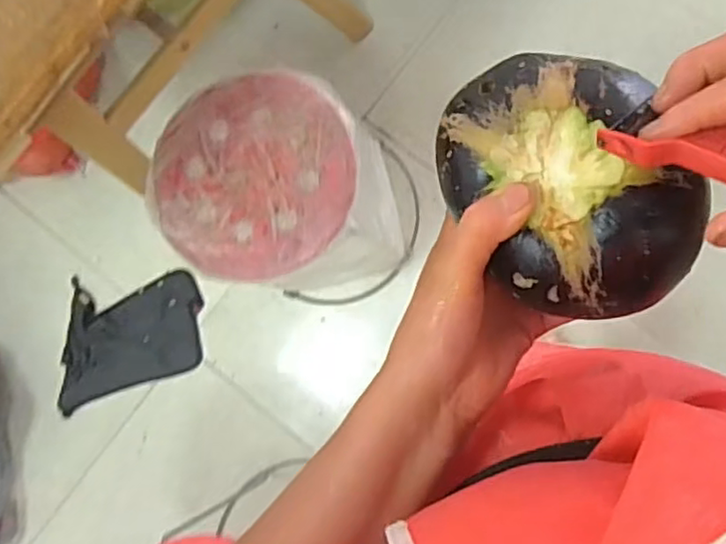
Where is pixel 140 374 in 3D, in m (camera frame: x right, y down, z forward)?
(-0.431, 0.202, 1.475)

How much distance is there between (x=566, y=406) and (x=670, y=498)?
169mm

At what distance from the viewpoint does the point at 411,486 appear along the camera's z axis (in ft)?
1.094

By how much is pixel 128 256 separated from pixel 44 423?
513 millimetres

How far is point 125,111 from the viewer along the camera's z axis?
1.073 metres

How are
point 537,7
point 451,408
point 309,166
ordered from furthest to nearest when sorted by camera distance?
point 537,7 → point 309,166 → point 451,408

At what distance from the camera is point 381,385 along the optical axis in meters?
0.328

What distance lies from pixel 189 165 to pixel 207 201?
0.198ft

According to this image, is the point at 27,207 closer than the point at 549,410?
No

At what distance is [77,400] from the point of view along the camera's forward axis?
4.906 ft

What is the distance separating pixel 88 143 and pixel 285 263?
33.3 cm

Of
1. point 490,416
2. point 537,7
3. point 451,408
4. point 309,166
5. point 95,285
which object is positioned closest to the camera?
point 451,408

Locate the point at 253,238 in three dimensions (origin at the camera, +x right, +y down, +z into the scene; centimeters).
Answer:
(-15.0, -5.0, 101.6)

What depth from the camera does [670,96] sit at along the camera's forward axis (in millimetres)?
258

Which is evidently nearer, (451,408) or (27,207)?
(451,408)

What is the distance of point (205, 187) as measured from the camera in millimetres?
1034

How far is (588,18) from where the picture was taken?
1.316 meters

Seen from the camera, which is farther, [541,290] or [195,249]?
[195,249]

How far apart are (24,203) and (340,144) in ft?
2.885

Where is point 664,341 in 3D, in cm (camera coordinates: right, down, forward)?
(57.9, 13.4, 121.3)

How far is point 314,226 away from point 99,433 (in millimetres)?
796

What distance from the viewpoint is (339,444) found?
1.099 feet

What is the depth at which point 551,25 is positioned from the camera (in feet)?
4.351
